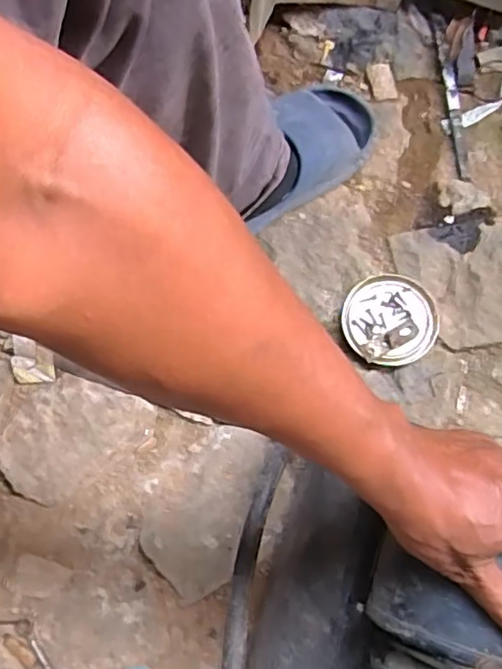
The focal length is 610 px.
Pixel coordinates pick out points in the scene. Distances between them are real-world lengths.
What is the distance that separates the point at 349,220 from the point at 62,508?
455 millimetres

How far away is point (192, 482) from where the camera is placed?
0.658m

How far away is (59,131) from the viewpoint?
19.3 centimetres

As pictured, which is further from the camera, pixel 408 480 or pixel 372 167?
pixel 372 167

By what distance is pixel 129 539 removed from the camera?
0.638 metres

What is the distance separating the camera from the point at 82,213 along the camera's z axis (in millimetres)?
204

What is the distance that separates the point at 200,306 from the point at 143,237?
35 mm

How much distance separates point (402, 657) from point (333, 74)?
0.653 m

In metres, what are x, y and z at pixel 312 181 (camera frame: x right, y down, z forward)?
(0.068, -0.166, 0.678)

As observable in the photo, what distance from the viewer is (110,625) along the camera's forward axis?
62.2 centimetres

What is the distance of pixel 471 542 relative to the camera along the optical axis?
0.327 metres

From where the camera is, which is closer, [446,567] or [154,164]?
[154,164]

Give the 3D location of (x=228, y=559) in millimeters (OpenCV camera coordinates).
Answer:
(-24, 237, 633)

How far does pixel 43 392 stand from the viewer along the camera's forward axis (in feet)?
2.208

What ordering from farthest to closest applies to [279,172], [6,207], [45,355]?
[45,355]
[279,172]
[6,207]

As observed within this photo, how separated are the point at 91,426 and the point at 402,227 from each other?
0.420 metres

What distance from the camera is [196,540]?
2.036ft

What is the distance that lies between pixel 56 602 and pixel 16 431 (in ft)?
0.604

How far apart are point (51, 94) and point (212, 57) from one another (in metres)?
0.222

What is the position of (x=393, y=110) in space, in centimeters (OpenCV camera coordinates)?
(17.5, -27.3, 76.1)

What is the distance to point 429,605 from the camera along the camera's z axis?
36.4 cm

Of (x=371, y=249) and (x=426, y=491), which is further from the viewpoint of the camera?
(x=371, y=249)

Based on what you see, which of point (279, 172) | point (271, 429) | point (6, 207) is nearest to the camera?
point (6, 207)
